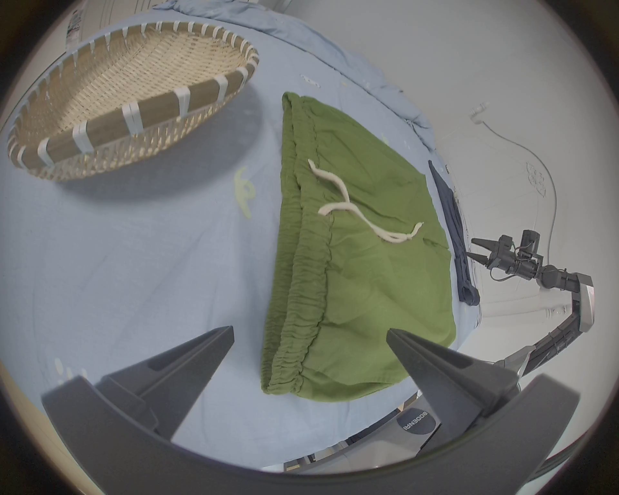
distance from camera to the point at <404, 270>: 229mm
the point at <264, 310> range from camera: 135mm
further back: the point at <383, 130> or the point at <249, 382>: the point at <383, 130>
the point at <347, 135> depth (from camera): 197mm
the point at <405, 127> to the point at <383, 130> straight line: 353mm
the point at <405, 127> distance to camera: 592mm
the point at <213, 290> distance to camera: 118mm
